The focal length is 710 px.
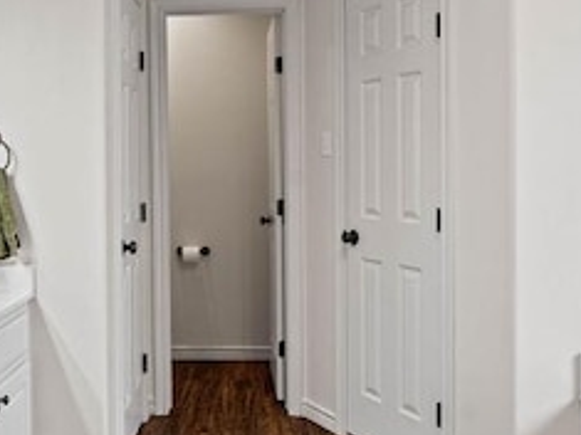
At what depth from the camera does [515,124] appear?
2.52 metres

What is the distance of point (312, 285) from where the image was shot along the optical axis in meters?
3.55

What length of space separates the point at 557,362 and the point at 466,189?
0.66 m

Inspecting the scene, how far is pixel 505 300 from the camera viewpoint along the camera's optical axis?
2588 mm

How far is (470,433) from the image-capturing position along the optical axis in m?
2.73

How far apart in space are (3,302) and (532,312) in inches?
70.9

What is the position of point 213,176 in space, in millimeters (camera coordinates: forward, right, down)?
(4566, -512, -270)

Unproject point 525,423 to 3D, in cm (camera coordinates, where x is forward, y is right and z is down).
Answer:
(257, 78, 69)

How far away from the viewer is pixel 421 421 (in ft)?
9.79

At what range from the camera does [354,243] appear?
3283mm

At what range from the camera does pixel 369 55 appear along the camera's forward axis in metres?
3.14

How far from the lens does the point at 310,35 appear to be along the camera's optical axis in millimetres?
3472

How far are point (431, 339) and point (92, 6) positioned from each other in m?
1.82

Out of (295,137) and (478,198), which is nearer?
(478,198)

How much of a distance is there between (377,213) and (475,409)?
0.89 metres

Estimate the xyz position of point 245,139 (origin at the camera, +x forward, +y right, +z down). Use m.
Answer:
(4.55, -0.30, -0.51)

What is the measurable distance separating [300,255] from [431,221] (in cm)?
86

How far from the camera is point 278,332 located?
12.4ft

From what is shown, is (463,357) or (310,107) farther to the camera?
(310,107)

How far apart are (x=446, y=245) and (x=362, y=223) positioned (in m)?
0.53

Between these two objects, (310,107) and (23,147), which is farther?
(310,107)
